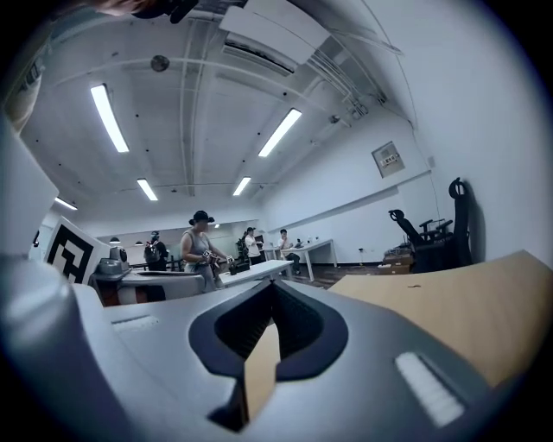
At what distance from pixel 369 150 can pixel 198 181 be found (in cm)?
450.5

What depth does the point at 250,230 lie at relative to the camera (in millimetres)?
3738

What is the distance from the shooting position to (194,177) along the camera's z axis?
346.8 centimetres

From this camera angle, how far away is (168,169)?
115.04 inches

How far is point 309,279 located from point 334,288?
2357 mm

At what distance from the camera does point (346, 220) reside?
271.5 cm

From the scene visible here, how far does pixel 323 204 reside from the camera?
3.112m

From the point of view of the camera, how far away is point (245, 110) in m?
1.972

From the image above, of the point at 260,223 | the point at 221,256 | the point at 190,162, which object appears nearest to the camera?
the point at 221,256

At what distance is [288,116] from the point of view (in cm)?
167.7

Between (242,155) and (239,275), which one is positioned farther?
(242,155)

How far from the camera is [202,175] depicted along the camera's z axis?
3675 mm

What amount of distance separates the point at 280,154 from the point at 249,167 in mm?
966

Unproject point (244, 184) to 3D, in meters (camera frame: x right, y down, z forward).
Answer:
(-0.803, -0.938, 3.645)

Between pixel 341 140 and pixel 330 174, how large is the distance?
2.662ft

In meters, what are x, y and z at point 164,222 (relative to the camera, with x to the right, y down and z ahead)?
(-3.952, 0.192, 3.992)

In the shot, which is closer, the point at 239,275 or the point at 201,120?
the point at 239,275

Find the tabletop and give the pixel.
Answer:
[467, 302]
